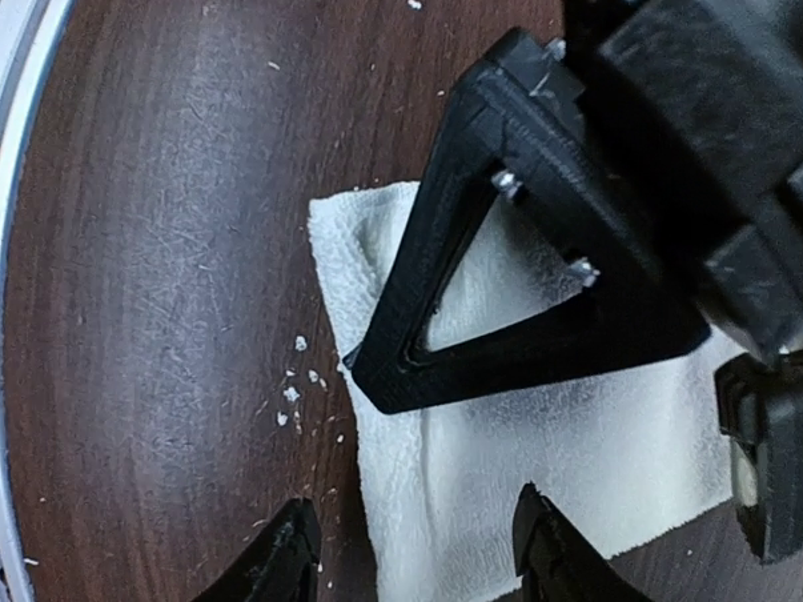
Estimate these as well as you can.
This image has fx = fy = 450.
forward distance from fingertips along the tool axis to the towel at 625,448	4.0 centimetres.
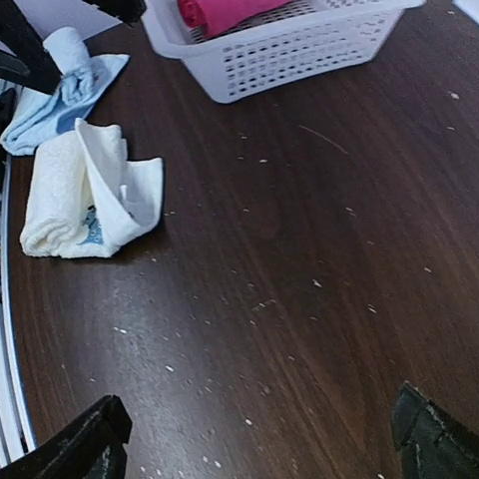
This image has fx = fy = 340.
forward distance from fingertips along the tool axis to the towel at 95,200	19.1 centimetres.
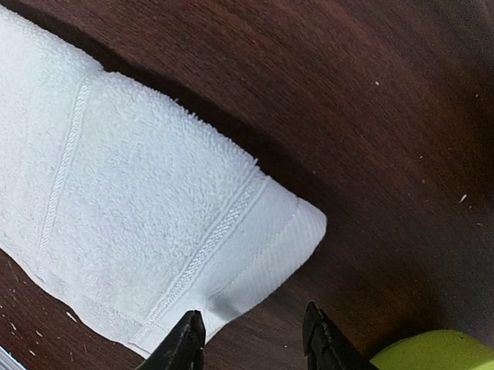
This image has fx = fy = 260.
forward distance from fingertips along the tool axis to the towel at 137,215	2.1 centimetres.
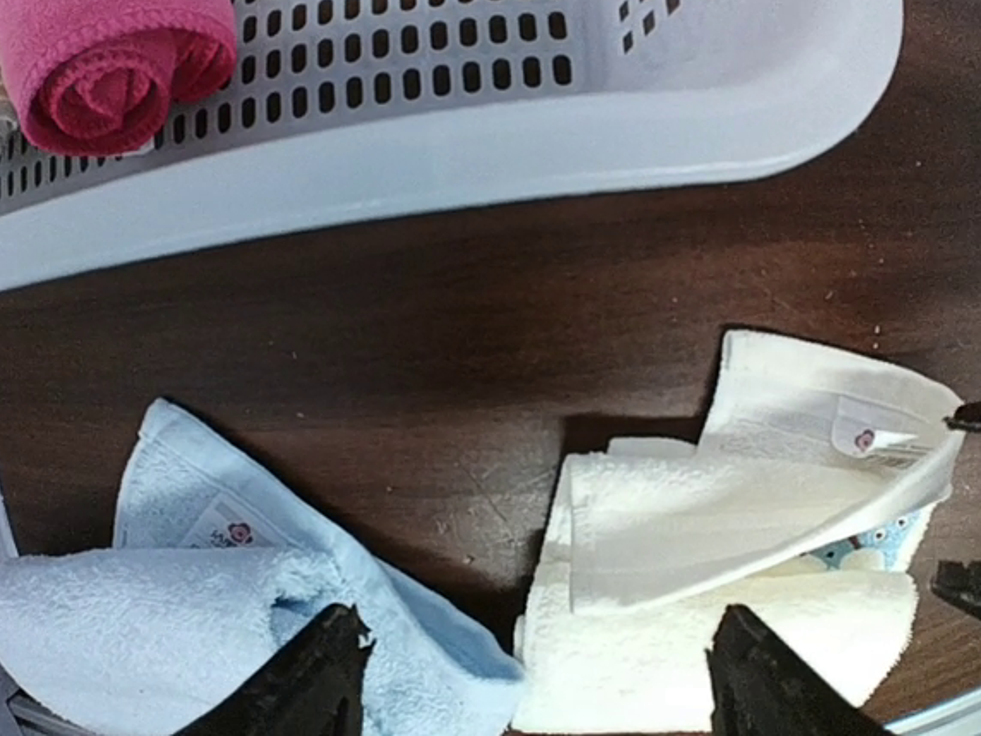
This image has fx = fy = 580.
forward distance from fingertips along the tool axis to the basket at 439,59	12.6 centimetres.
